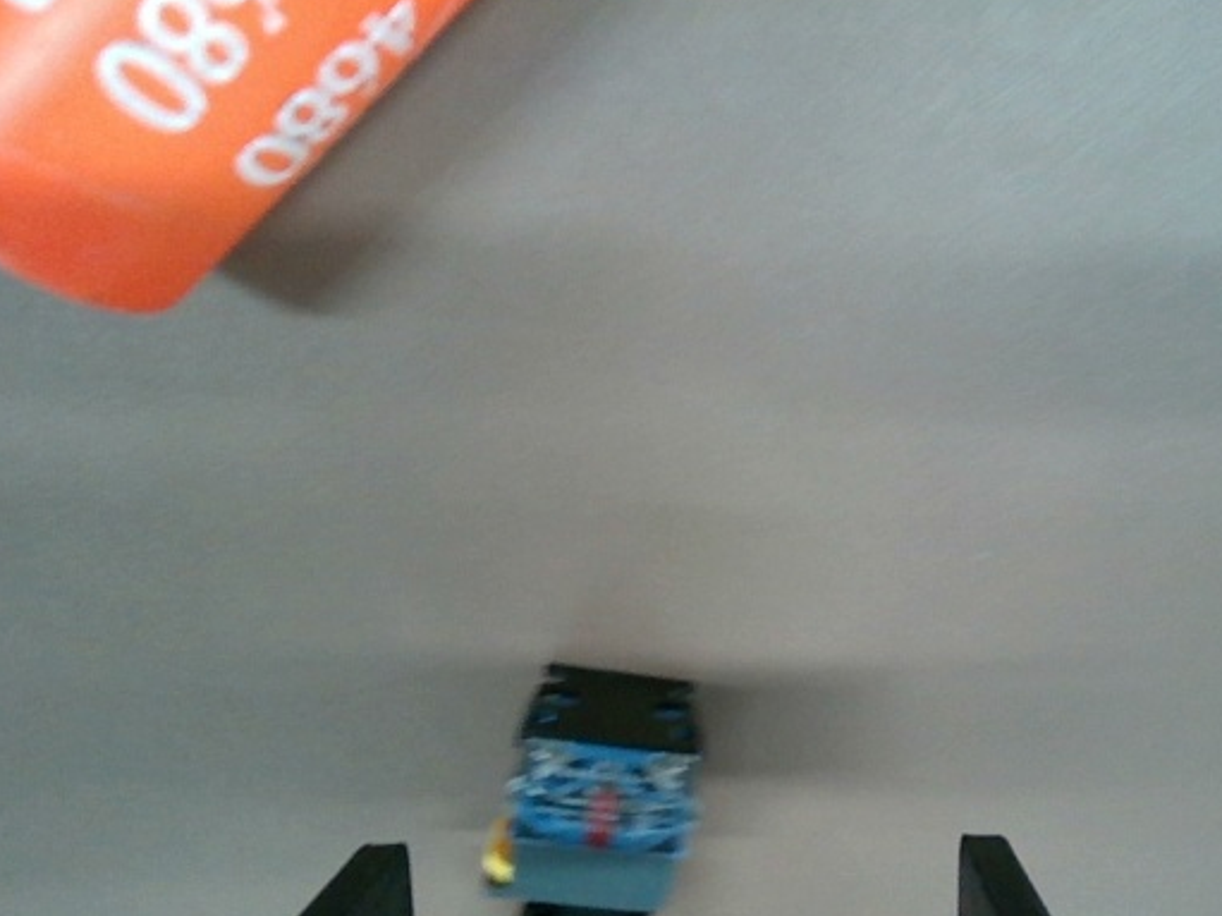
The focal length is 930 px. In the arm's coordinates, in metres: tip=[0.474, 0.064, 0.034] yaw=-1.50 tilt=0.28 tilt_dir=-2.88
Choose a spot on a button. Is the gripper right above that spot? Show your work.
Button: at (599, 821)
Where the gripper would land: (690, 793)
Gap right in the image ≈ -0.018 m
Gap up in the image ≈ -0.005 m
Image right, in the arm's axes = (cos(yaw), sin(yaw)) = (cos(-1.50), sin(-1.50)) = (0.071, -0.997)
Image up, in the arm's axes = (-sin(yaw), cos(yaw)) = (0.997, 0.071)
Move = gap right × image right + gap up × image up = -0.018 × (0.071, -0.997) + (-0.005) × (0.997, 0.071) = (-0.006, 0.018) m
New position = tip + move = (0.474, 0.064) + (-0.006, 0.018) = (0.468, 0.082) m
Distance to move = √((-0.006)² + 0.018²) = 0.019 m
Lined up (within 0.02 m)? 0.019 < 0.02, so yes
